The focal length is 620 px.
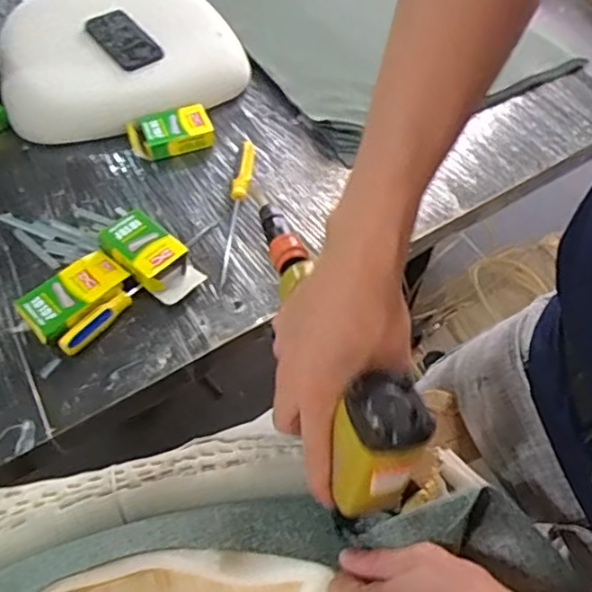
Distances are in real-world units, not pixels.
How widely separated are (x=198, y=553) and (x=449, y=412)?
252mm

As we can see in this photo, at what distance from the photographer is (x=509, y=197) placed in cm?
108.6

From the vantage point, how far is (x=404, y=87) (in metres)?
0.336

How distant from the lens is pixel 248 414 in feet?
5.339

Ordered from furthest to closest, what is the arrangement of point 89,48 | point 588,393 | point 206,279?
point 89,48 → point 206,279 → point 588,393

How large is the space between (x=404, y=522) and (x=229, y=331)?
1.623 feet

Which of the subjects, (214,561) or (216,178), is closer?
(214,561)

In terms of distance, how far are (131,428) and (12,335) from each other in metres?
0.681

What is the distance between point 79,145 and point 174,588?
2.757 ft

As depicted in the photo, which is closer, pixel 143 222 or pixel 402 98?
pixel 402 98

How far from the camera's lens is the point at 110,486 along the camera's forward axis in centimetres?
45.6

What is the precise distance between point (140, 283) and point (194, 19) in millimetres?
582

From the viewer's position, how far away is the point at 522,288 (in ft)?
5.017

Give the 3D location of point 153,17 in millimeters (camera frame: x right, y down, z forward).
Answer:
(-267, -520, 1164)

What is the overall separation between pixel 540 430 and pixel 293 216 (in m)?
0.628

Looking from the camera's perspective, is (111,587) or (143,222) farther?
(143,222)

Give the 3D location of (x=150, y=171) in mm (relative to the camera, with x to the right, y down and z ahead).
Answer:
(-242, -207, 1032)

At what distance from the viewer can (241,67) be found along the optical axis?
1.171 m

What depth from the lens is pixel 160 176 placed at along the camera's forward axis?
40.65 inches

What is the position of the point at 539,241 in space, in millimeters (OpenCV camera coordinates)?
(636, -143, 1639)

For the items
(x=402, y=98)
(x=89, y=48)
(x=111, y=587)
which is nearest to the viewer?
(x=402, y=98)

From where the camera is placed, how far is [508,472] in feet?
1.626

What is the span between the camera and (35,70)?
3.586ft
